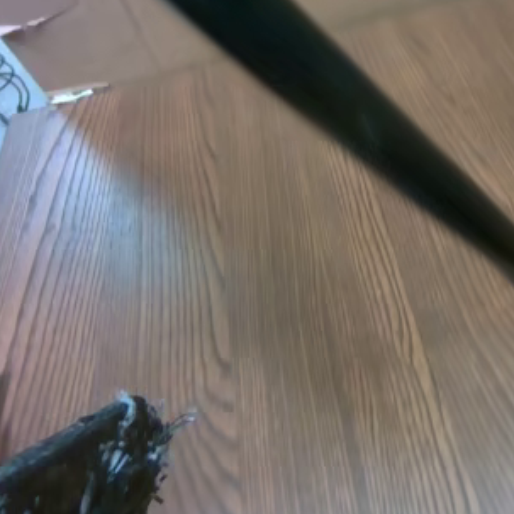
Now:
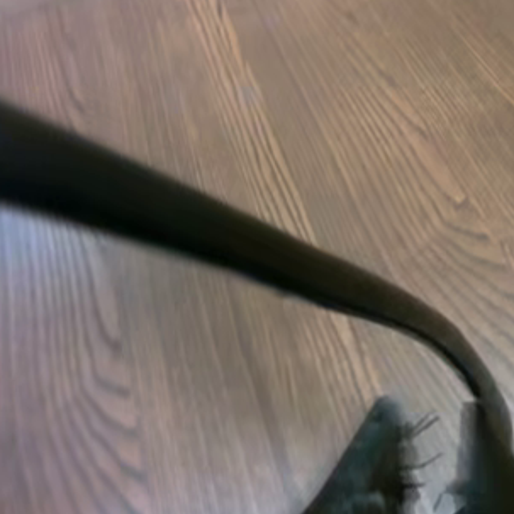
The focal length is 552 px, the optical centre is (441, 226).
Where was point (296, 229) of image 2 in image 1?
[388, 283]
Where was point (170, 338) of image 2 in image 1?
[272, 364]
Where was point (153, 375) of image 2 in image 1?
[255, 395]
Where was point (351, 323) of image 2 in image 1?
[432, 371]
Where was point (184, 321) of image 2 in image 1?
[285, 351]
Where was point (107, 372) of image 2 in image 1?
[216, 387]
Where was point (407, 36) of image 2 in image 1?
[500, 121]
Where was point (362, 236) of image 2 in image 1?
[446, 295]
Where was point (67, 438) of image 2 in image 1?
[177, 440]
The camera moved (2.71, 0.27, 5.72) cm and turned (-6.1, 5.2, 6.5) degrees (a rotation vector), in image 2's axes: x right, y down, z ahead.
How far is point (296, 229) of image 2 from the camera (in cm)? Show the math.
In image 1: (388, 283)
Lens distortion: small
With the camera's turn undone = (388, 283) rotated by (6.1, -5.2, -6.5) degrees = (341, 233)
Disparity in x = 341 - 296 = 45 px
Pixels from centre = 341 - 441 = -100 px
Depth = (focal length * move right - pixels from centre * move ahead) / disparity = (552 * 2.71 - (-100) * 5.72) / 45 = (1495.92 - (-572)) / 45 = 2067.92 / 45 = 46.0 cm
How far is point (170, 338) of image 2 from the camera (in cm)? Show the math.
In image 1: (272, 364)
Lens distortion: small
With the camera's turn undone = (272, 364) rotated by (6.1, -5.2, -6.5) degrees = (234, 327)
Disparity in x = 234 - 170 = 64 px
Pixels from centre = 234 - 441 = -207 px
Depth = (focal length * move right - pixels from centre * move ahead) / disparity = (552 * 2.71 - (-207) * 5.72) / 64 = (1495.92 - (-1184.04)) / 64 = 2679.96 / 64 = 41.9 cm
